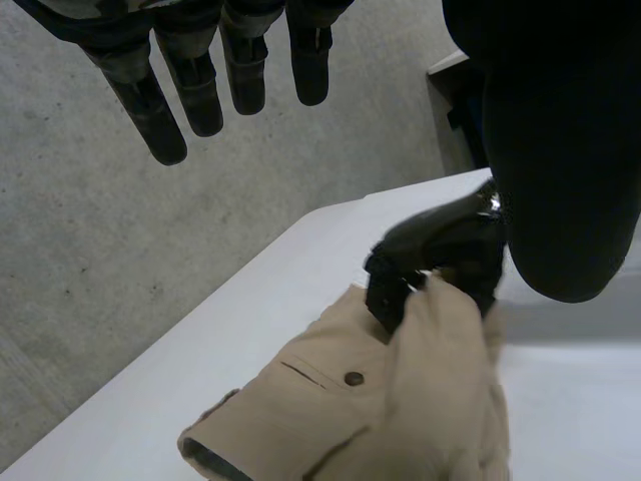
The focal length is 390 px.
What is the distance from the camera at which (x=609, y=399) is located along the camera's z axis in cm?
24.8

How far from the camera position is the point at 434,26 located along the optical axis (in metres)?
1.748

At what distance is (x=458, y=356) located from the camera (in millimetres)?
251

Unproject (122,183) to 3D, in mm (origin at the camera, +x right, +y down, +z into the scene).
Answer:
(-341, -103, 672)

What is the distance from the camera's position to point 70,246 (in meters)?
0.603

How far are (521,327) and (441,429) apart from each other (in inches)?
6.00

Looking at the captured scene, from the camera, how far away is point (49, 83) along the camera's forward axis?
23.76 inches

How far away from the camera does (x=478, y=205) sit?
0.859 feet

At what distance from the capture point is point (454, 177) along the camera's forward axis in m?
0.732

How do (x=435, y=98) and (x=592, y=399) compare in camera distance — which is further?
(x=435, y=98)

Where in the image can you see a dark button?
[354, 378]

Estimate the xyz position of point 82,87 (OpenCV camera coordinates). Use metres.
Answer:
(-0.391, -0.256, 0.638)

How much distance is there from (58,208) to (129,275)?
148 millimetres

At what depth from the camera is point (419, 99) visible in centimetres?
155.5

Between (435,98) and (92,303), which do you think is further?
(435,98)

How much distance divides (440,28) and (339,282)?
1699 millimetres

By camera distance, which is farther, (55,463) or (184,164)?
(184,164)

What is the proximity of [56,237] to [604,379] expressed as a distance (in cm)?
68.4
